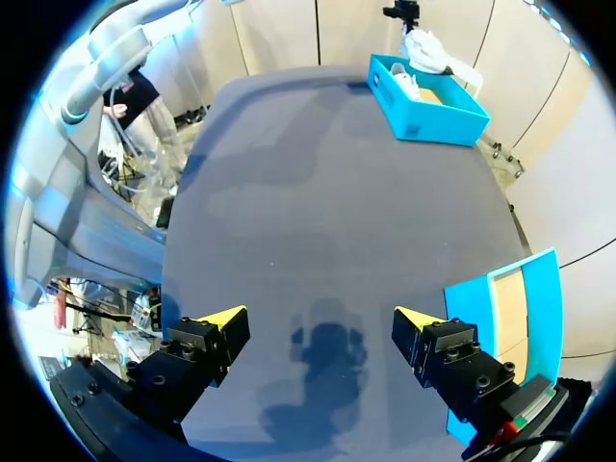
Report the depth value at point [215, 179]. Report lengths in inches. Format: JSON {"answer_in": 18.6}
Report the depth value at point [160, 297]. Report lengths in inches. Format: JSON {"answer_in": 29.9}
Report the depth value at point [198, 218]. Report lengths in inches. Format: JSON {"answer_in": 17.0}
Report the depth value at point [238, 253]. Report lengths in inches. Format: JSON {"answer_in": 15.7}
Report the depth value at point [401, 213]. Report lengths in inches. Format: JSON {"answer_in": 16.5}
Report the depth value at point [446, 269]. Report lengths in inches. Format: JSON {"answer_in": 14.6}
